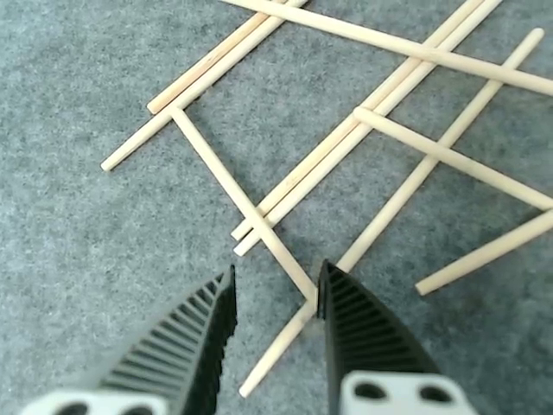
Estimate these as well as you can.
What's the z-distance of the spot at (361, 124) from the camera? About 16.9 cm
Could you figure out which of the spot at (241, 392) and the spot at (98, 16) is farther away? The spot at (98, 16)
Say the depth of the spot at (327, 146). About 17.0 cm
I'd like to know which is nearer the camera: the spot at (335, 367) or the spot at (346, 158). The spot at (335, 367)
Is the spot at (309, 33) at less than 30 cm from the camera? Yes
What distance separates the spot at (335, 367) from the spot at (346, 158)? About 10.3 cm
